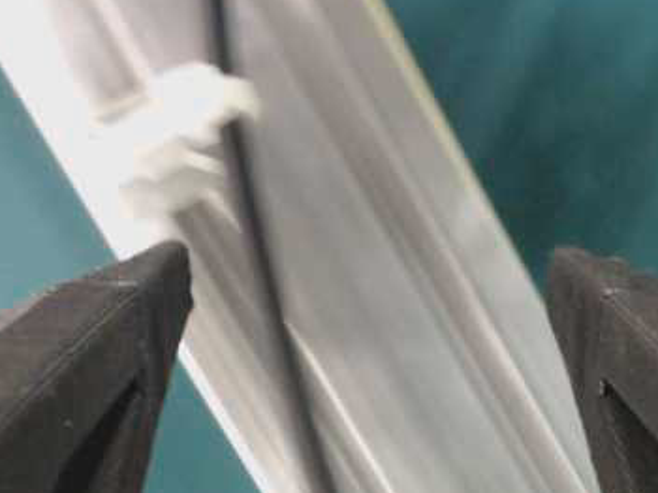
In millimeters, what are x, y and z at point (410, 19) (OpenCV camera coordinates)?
(16, -45, 241)

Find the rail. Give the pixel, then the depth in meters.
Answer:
(412, 313), 0.219 meters

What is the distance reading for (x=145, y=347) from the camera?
137 mm

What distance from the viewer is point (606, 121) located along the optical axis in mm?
247

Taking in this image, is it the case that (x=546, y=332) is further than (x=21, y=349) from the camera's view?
Yes

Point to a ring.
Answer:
[177,134]

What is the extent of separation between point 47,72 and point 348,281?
0.063 metres

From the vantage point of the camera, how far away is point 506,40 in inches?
9.58

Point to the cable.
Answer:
[245,198]

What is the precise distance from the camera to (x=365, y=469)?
0.220 m

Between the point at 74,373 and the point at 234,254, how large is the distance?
0.101 meters

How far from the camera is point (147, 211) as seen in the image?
0.210 meters

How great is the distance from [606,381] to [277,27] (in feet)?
0.336

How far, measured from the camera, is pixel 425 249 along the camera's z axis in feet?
0.714

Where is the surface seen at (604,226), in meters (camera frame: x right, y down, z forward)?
(0.056, -0.004, 0.248)

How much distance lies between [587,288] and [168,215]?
0.304 ft

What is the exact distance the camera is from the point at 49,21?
0.210 metres

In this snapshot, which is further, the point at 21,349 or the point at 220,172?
the point at 220,172

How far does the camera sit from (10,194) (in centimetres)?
23.2

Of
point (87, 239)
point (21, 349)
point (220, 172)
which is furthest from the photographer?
point (87, 239)
